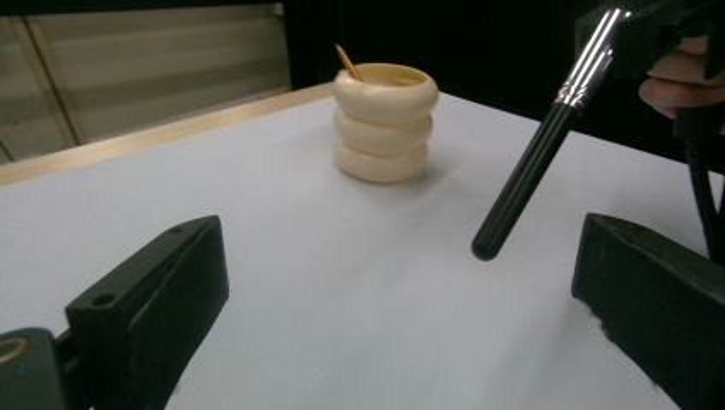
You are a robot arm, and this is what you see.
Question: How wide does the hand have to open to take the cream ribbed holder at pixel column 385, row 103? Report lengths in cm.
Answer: ~9.6 cm

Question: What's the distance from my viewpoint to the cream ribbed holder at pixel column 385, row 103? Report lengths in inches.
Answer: ~12.9 in

